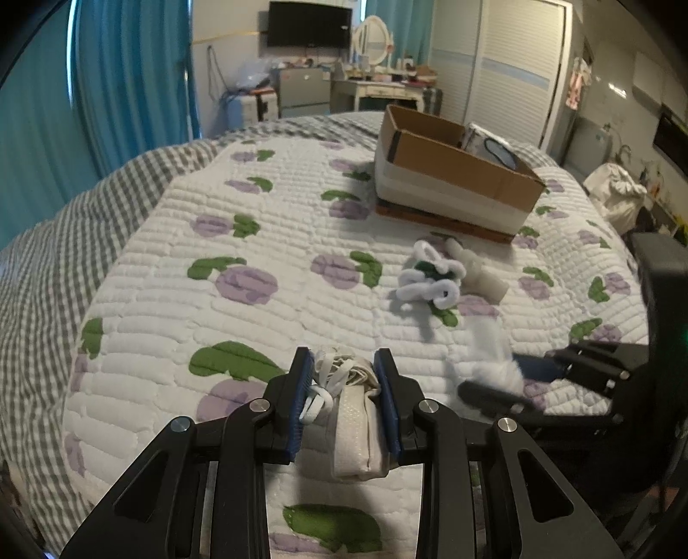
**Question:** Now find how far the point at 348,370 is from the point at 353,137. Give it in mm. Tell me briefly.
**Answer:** distance from the point at 353,137 to the point at 348,370 is roughly 522 mm

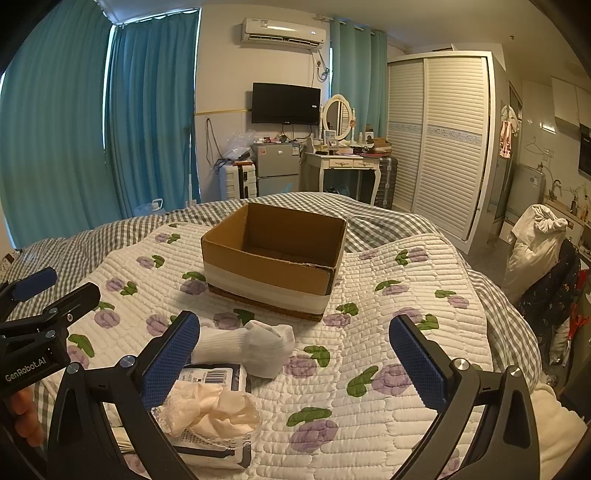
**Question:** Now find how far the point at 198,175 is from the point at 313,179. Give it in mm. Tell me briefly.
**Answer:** distance from the point at 313,179 to the point at 198,175 is roughly 1146 mm

